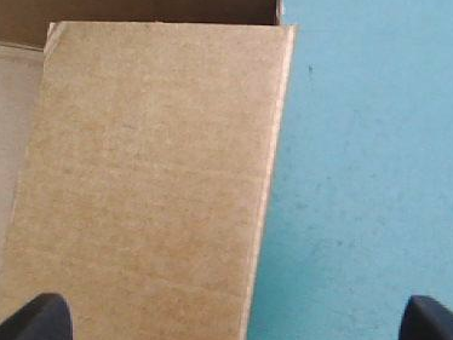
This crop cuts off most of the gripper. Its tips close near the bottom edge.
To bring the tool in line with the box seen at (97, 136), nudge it left.
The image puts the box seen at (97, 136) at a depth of 8 inches.
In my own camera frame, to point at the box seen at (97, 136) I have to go up.
